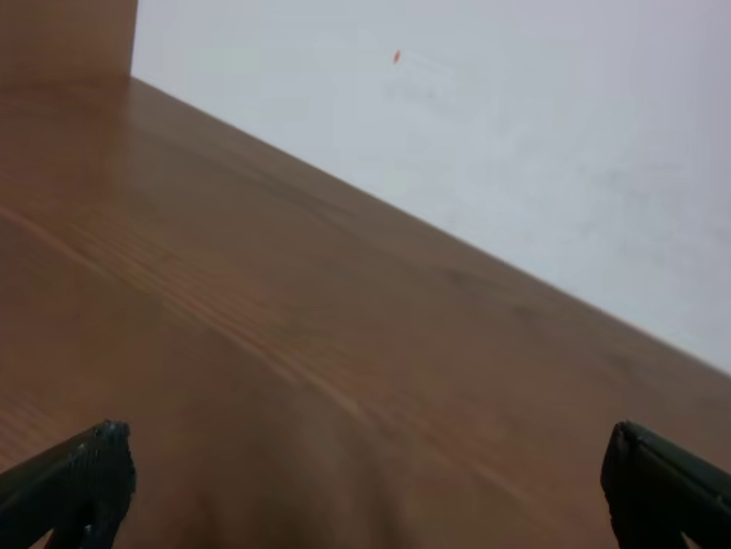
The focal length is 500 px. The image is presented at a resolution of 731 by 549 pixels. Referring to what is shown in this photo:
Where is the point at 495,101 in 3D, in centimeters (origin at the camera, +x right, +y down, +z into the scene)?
(14.8, -19.7, 56.3)

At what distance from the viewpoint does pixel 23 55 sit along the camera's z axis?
556 mm

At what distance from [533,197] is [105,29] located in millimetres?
584

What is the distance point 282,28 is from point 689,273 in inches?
22.27

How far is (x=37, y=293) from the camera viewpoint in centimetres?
32.7

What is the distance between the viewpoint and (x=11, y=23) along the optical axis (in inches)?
20.78

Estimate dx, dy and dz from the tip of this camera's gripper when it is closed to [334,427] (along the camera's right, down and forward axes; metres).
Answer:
(-0.019, 0.066, 0.229)

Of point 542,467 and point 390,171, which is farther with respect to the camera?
point 390,171

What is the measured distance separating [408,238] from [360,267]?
0.11m

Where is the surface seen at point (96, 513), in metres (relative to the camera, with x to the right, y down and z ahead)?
(-0.047, 0.042, 0.086)

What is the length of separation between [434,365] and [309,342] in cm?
10.8

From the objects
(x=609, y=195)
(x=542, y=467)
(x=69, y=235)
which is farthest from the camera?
(x=609, y=195)

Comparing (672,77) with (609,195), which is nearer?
(672,77)

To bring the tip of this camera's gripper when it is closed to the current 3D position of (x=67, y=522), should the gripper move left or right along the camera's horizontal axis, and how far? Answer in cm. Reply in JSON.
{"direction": "left", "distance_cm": 4.8}

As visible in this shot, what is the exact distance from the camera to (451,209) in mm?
631

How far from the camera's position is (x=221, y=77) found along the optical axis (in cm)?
66.6

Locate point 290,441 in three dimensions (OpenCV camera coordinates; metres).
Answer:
(-0.046, 0.102, 0.303)

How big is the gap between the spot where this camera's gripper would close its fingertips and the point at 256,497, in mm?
201

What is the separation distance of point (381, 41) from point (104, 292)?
42.0 cm

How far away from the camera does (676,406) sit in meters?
0.50

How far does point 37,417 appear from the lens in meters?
0.26

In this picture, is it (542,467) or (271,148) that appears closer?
(542,467)

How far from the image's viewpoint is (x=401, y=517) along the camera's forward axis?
28.8 cm

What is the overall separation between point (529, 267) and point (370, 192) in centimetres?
22.6

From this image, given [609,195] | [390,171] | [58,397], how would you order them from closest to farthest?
[58,397], [609,195], [390,171]

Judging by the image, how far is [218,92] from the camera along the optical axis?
678 millimetres

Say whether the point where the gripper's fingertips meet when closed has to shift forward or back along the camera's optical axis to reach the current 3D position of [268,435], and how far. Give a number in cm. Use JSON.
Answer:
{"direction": "forward", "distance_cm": 20.7}
